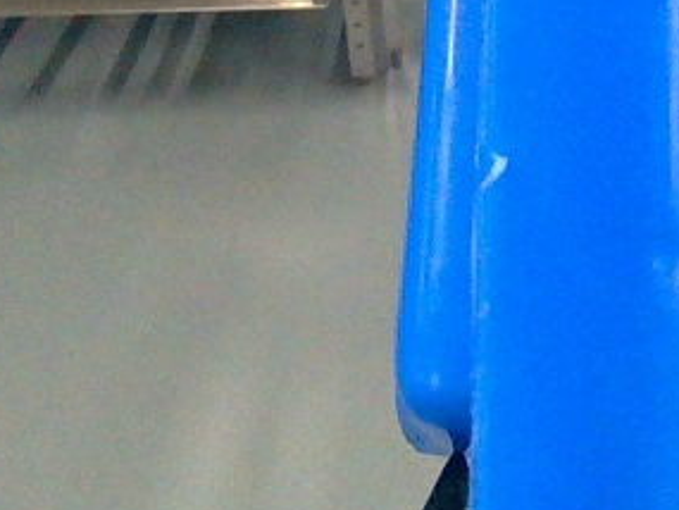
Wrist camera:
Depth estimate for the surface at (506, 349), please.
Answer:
That's 6.4 centimeters.
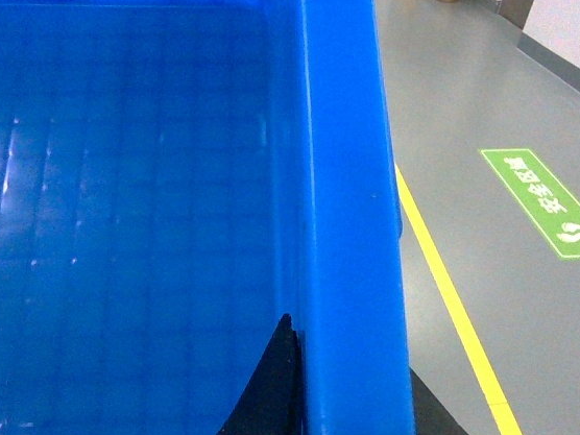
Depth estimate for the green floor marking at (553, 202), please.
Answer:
That's 177.4 centimeters.
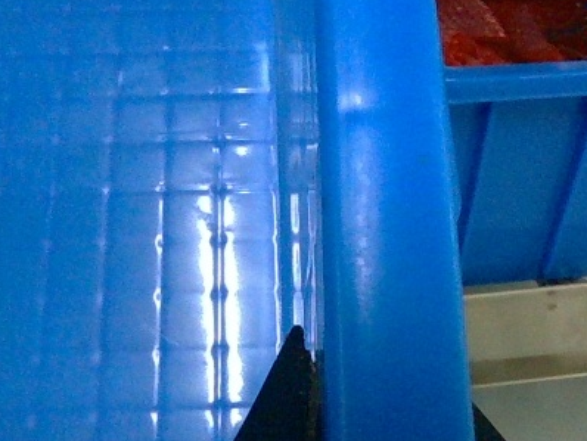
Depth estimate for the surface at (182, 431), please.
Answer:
That's 20.6 centimeters.
